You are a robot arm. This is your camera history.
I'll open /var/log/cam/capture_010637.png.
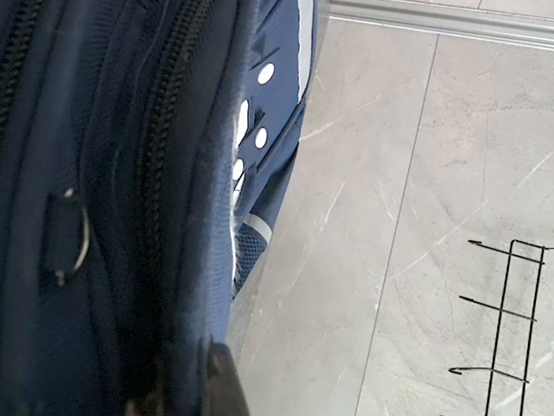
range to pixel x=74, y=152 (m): 0.083
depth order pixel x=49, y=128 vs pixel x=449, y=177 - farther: pixel x=449, y=177
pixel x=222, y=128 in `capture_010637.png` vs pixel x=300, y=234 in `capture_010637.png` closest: pixel x=222, y=128 in `capture_010637.png`
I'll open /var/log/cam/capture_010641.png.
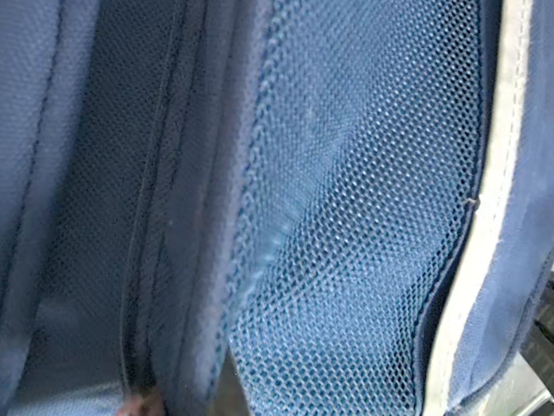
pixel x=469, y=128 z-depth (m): 0.141
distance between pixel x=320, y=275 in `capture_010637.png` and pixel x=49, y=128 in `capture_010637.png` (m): 0.767
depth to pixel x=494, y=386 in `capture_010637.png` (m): 0.778
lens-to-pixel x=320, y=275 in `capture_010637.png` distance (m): 0.829
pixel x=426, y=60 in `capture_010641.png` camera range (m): 0.127
